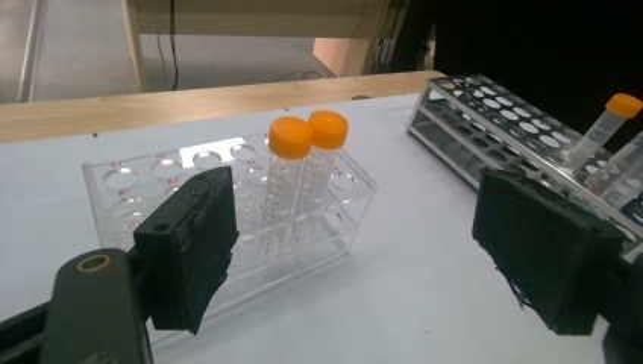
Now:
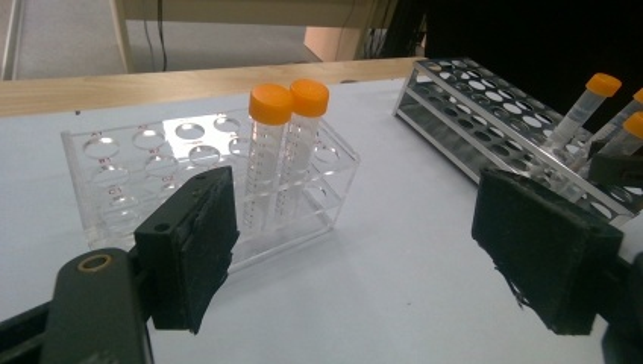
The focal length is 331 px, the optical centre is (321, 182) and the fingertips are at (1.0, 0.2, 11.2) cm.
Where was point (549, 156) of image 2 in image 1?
[566, 176]
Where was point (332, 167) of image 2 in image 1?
[350, 195]
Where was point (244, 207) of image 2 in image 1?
[261, 236]
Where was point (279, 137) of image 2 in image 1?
[298, 170]
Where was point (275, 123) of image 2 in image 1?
[294, 157]
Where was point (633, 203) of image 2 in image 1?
out of view
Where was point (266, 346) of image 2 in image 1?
out of view
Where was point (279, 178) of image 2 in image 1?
[296, 207]
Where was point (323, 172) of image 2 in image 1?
[341, 200]
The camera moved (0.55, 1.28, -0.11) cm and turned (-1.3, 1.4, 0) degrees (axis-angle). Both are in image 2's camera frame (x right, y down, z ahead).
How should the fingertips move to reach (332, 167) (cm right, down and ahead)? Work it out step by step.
Match in image 1: (350, 195)
Lens distortion: small
With the camera's turn undone = (350, 195) rotated by (1.3, -1.4, 0) degrees = (342, 187)
Disparity in y = 187 - 167 = 20 px
Pixels from centre = 187 - 182 = 5 px
Depth = (focal length · move down - pixels from centre · move ahead) / disparity = (331 · 1.28 - 5 · (-0.11)) / 20 = (423.68 - (-0.55)) / 20 = 424.23 / 20 = 21.2 cm
Right of the camera = (x - centre x) · depth / focal length = (332 - 321) · 21.2 / 331 = 0.7 cm
Down from the camera = (y - centre y) · depth / focal length = (167 - 182) · 21.2 / 331 = -1.0 cm
From the fingertips = (right, down, depth) - fingertips = (0.7, -1.0, 21.2) - (1.0, 0.2, 11.2) = (-0.3, -1.2, 10.0) cm
If I closed now, would that point be between the fingertips? no
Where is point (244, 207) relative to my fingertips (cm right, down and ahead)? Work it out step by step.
Match in image 1: (261, 236)
Lens distortion: small
With the camera's turn undone = (261, 236) rotated by (1.3, -1.4, 0) degrees = (253, 229)
Disparity in y = 229 - 207 = 22 px
Pixels from centre = 229 - 182 = 47 px
Depth = (focal length · move down - pixels from centre · move ahead) / disparity = (331 · 1.28 - 47 · (-0.11)) / 22 = (423.68 - (-5.17)) / 22 = 428.85 / 22 = 19.5 cm
Right of the camera = (x - centre x) · depth / focal length = (244 - 321) · 19.5 / 331 = -4.5 cm
Down from the camera = (y - centre y) · depth / focal length = (207 - 182) · 19.5 / 331 = 1.5 cm
From the fingertips = (right, down, depth) - fingertips = (-4.5, 1.5, 19.5) - (1.0, 0.2, 11.2) = (-5.5, 1.3, 8.3) cm
If I closed now, would that point be between the fingertips? no
